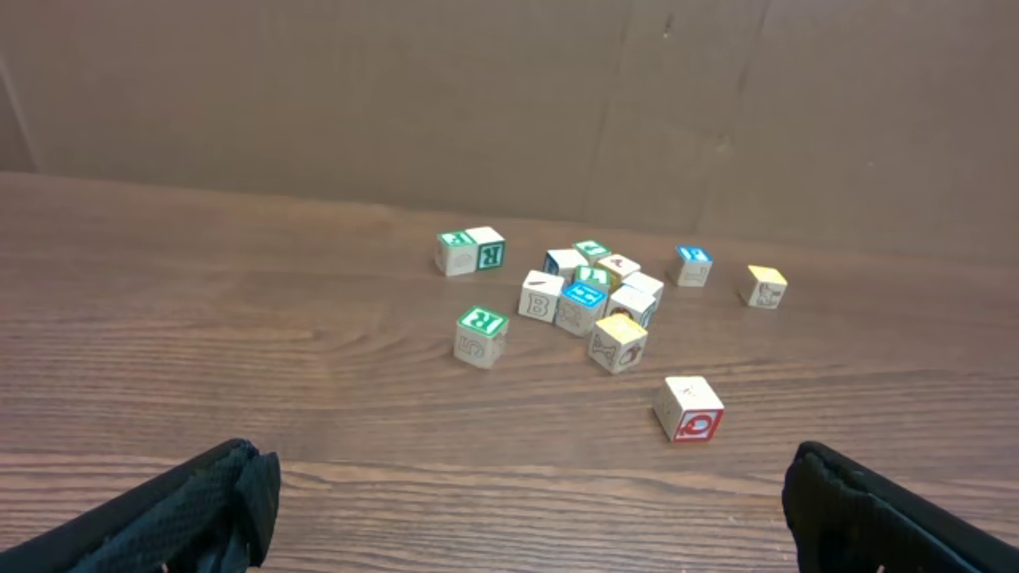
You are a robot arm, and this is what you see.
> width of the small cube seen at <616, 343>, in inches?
My estimate is 1.7 inches.
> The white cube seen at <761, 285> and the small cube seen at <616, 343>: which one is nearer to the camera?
The small cube is closer to the camera.
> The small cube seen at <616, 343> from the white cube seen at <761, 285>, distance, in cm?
About 20.7 centimeters, straight-line.
